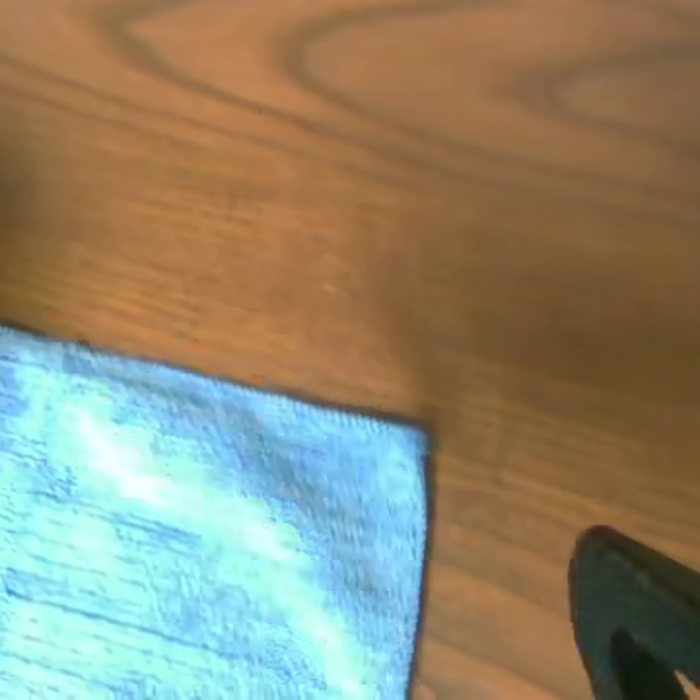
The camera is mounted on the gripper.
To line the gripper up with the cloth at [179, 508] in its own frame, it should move 3.1 cm left and 8.4 cm down.
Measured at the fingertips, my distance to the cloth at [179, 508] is 15.0 cm.
